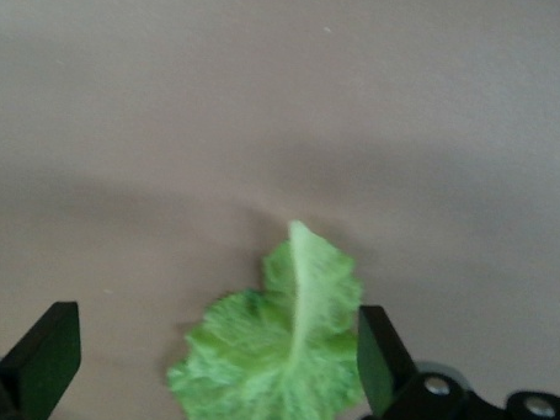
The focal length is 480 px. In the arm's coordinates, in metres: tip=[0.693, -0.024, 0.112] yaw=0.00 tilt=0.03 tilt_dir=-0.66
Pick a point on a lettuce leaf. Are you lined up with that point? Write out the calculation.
Lettuce leaf: pixel (268, 368)
Going straight down, the gripper lands at: (229, 220)
Offset right in the image ~ 0.021 m
Offset up in the image ~ -0.082 m
Image right, in the arm's axes = (cos(yaw), sin(yaw)) = (cos(0.00), sin(0.00)) = (1.000, 0.000)
Image up, in the arm's axes = (-sin(yaw), cos(yaw)) = (0.000, 1.000)
Move = offset right * image right + offset up * image up = 0.021 * (1.000, 0.000) + (-0.082) * (0.000, 1.000) = (0.021, -0.082) m
Goal = tip + move = (0.693, -0.024) + (0.021, -0.082) = (0.714, -0.106) m
Length of the move = sqrt(0.021**2 + (-0.082)**2) = 0.085 m
Lined up (within 0.02 m)? 0.085 >= 0.02, so no
